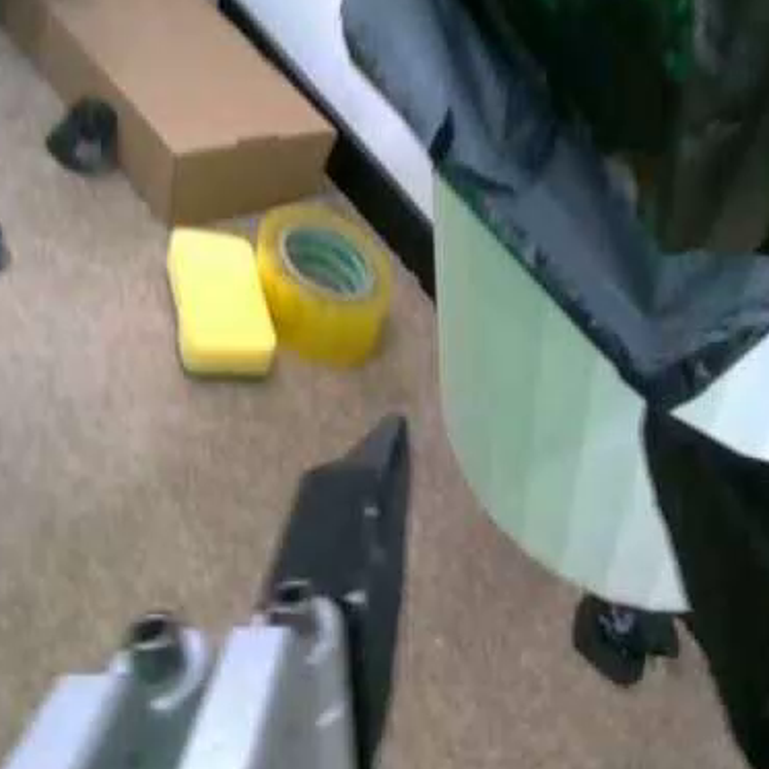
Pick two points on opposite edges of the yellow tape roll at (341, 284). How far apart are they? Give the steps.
Real size ≈ 11.4 cm
Opposite edges: (264, 284), (390, 284)
Size in the image = 390 − 264 = 126 px
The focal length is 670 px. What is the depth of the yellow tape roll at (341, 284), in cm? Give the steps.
Distance from the camera = focal length × real size ÷ size in the image = 670 × 11.4 ÷ 126 = 60.6 cm
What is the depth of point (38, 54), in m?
0.622
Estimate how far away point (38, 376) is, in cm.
44.3
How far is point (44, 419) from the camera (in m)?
0.426
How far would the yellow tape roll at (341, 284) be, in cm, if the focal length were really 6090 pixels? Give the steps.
Distance from the camera = focal length × real size ÷ size in the image = 6090 × 11.4 ÷ 126 = 551.0 cm
